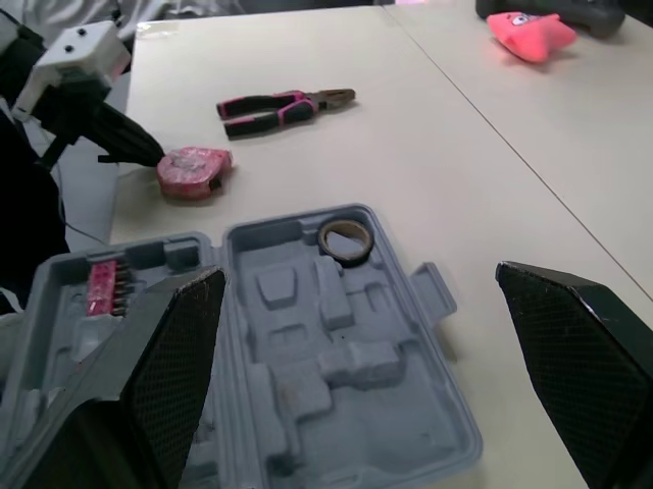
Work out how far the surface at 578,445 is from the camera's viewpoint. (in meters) 0.072 m.
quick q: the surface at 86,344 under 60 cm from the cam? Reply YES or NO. YES.
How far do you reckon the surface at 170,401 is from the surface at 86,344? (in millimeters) 216 mm.
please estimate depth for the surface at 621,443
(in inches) 2.4 in.
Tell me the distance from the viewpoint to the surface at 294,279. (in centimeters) 28.9 cm.
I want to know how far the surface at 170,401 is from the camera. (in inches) 2.7 in.
